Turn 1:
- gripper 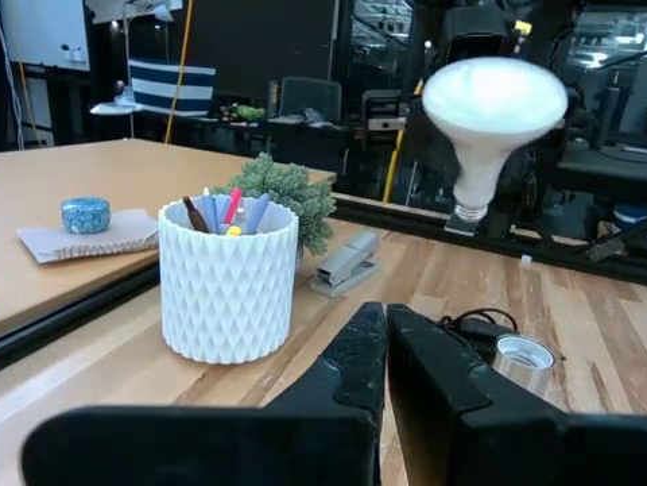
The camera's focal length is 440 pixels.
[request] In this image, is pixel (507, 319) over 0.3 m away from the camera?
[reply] yes
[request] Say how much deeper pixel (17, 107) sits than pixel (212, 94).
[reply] roughly 1.37 m
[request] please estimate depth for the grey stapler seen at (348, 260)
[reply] roughly 0.53 m
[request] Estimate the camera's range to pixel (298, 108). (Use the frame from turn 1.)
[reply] roughly 2.78 m
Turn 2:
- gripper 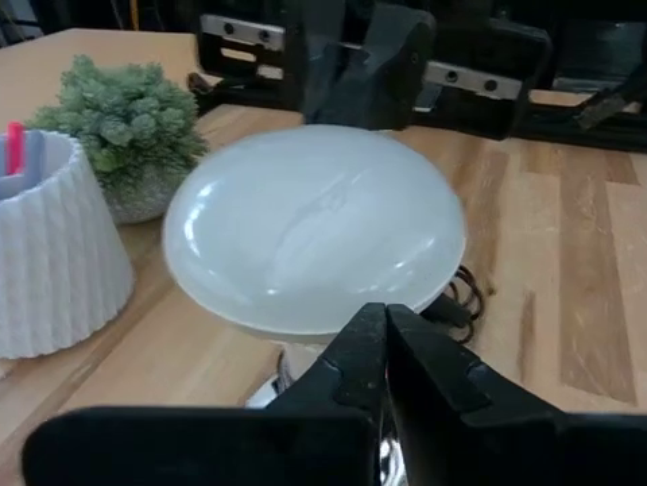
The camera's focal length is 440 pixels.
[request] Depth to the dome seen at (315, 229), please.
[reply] roughly 0.13 m
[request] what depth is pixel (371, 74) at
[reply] roughly 0.19 m
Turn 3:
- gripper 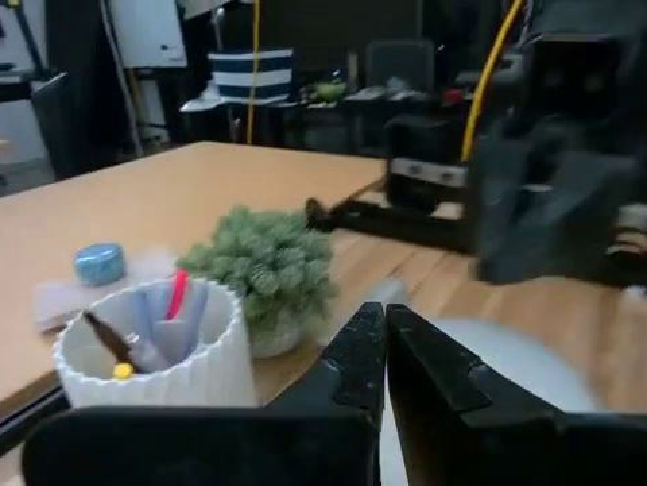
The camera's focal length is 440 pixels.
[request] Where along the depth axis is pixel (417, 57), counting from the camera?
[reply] roughly 2.75 m
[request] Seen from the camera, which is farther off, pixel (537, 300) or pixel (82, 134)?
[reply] pixel (82, 134)
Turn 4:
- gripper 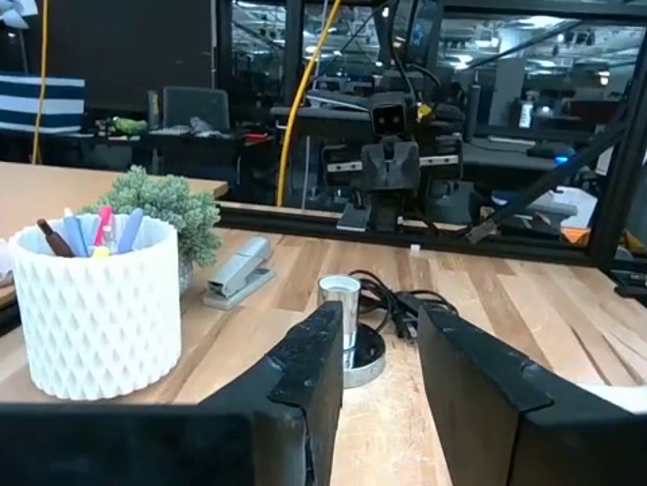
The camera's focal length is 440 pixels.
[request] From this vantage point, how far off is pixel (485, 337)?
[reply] roughly 0.08 m
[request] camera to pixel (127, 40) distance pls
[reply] roughly 3.14 m
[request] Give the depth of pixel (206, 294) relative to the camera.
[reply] roughly 0.51 m
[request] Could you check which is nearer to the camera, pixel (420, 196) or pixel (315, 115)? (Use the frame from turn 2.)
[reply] pixel (420, 196)
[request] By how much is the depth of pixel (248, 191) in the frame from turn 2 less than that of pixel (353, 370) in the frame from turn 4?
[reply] 0.23 m
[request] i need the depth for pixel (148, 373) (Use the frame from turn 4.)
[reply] roughly 0.35 m
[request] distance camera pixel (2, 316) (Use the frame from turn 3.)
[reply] roughly 0.54 m
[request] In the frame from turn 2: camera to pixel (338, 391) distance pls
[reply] roughly 0.06 m
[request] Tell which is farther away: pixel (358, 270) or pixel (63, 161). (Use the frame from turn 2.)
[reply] pixel (63, 161)
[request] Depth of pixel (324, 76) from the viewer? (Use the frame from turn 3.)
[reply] roughly 2.46 m
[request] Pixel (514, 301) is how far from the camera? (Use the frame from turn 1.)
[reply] roughly 0.55 m
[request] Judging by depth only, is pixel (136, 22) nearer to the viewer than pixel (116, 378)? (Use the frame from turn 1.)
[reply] no
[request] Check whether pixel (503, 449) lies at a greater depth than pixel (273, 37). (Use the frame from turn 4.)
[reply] no
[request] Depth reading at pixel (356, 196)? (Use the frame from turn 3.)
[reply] roughly 0.87 m
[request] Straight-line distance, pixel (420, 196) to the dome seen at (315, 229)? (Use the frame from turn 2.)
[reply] roughly 0.04 m
